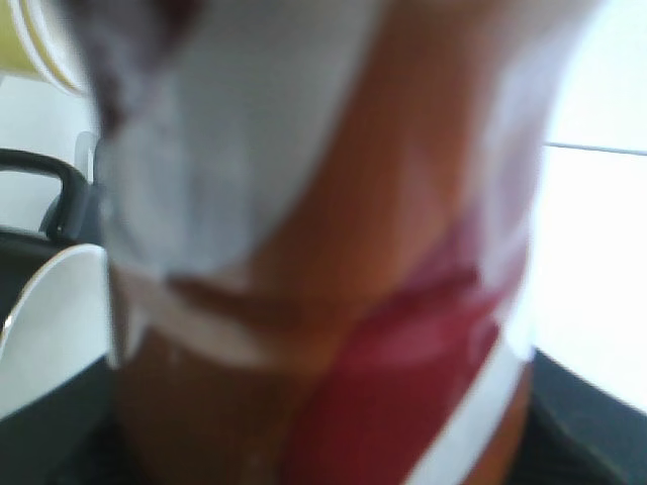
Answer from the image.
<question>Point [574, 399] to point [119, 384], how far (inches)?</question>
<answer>2.7 in</answer>
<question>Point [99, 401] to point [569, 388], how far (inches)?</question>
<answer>2.8 in</answer>
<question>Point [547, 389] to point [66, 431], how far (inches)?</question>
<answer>2.7 in</answer>
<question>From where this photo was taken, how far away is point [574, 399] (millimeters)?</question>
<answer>74 mm</answer>
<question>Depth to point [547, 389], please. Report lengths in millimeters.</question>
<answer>77 mm</answer>
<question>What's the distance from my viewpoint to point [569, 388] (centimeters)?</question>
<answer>7.7 cm</answer>
